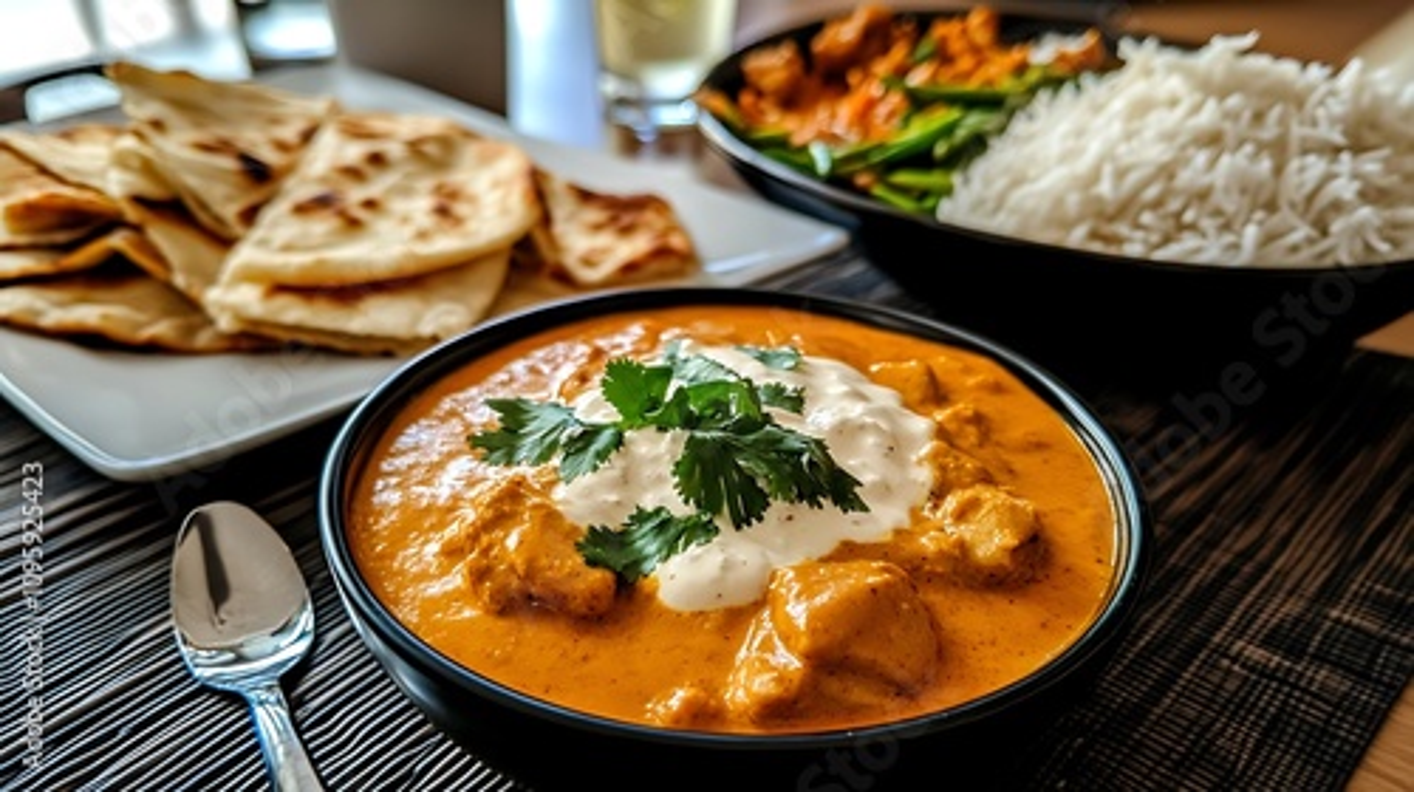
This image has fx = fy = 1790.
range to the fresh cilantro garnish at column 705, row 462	332 millimetres.
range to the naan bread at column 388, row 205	525 millimetres.
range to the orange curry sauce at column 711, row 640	317 millimetres.
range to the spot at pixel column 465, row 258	499 millimetres.
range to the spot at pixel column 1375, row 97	499 millimetres.
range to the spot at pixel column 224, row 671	359 millimetres.
